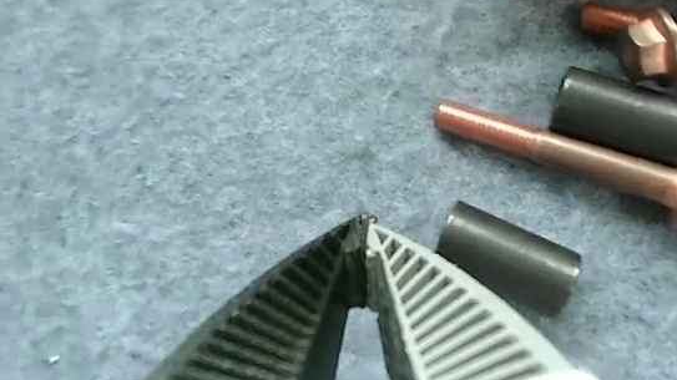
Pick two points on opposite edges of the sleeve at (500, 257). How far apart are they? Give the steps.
Real size: about 3.4 cm
Endpoints: (441, 230), (572, 290)
Size in the image = sqrt((572 - 441)^2 + (290 - 230)^2) = 144 px
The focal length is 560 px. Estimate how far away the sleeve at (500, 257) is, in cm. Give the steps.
Depth = focal length * real size / size in the image = 560 * 3.4 / 144 = 13.2 cm
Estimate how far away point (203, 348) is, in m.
0.088
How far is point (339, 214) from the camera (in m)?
0.163
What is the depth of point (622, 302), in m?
0.148
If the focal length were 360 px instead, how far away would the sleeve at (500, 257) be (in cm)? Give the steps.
Depth = focal length * real size / size in the image = 360 * 3.4 / 144 = 8.5 cm
